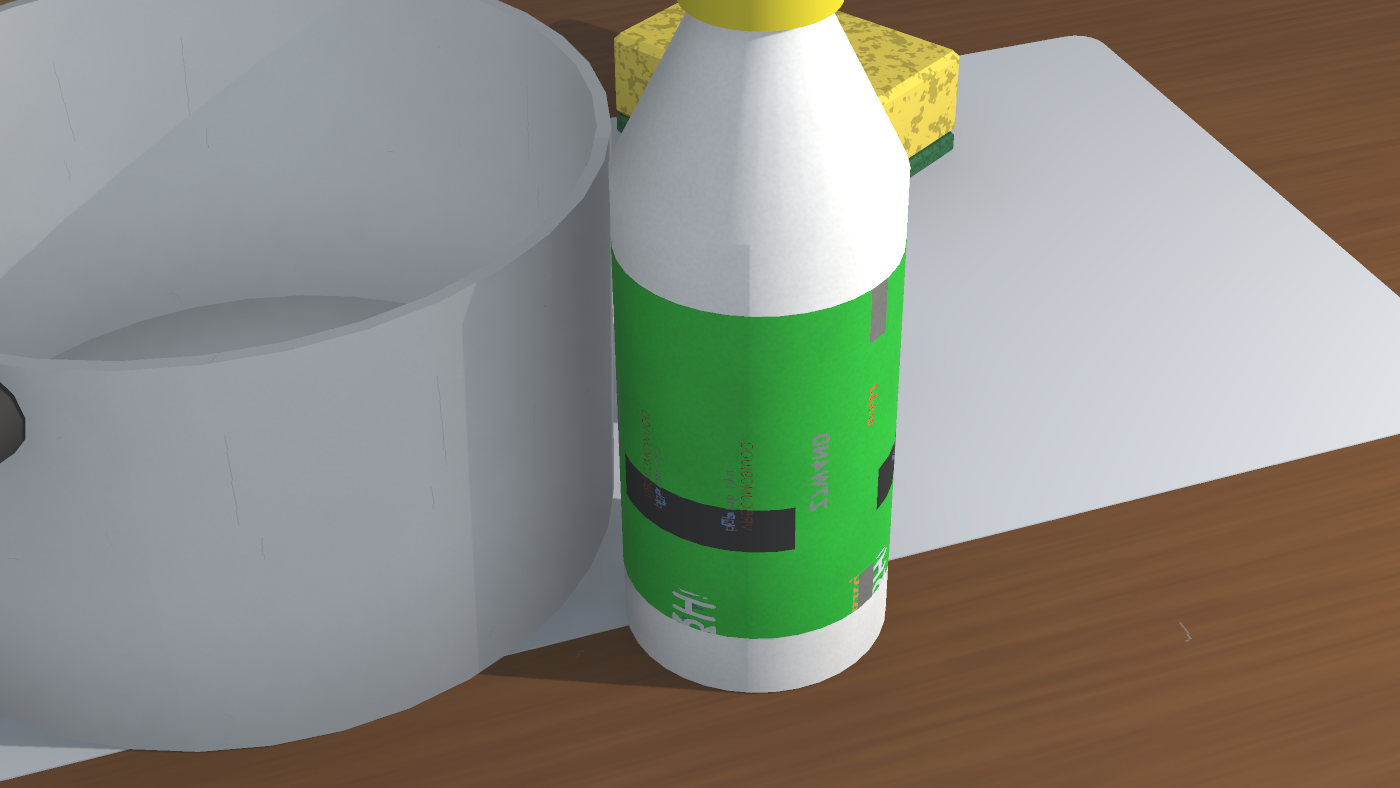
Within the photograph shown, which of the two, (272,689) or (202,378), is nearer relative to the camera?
(202,378)

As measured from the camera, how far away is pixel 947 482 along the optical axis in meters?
0.491

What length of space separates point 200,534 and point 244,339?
0.503 feet

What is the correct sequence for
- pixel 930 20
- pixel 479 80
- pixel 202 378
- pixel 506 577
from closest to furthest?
pixel 202 378 → pixel 506 577 → pixel 479 80 → pixel 930 20

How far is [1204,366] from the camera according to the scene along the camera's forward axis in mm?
528

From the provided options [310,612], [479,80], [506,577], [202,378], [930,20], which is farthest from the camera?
[930,20]

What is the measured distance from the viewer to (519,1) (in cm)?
70.5

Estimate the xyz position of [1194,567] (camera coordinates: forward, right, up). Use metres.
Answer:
(0.466, 0.109, -0.038)

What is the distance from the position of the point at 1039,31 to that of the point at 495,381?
0.338m

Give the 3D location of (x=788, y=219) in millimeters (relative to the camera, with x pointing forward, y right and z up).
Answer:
(371, 16, 31)

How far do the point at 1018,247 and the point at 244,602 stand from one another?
10.20 inches

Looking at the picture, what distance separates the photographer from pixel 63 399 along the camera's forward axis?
1.212 ft

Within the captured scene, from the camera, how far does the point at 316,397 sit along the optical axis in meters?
0.378

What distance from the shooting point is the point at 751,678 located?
1.418ft

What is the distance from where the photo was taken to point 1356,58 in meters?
0.666

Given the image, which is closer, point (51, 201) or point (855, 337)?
point (855, 337)

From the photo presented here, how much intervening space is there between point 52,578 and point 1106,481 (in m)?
0.237

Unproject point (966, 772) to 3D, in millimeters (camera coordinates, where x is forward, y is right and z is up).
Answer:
(416, 53, -75)

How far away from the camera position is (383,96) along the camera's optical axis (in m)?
0.515

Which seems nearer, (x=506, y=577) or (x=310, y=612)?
(x=310, y=612)

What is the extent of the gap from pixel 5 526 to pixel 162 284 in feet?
0.516

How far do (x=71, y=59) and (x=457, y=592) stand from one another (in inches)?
6.80

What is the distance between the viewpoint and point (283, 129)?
0.524 metres
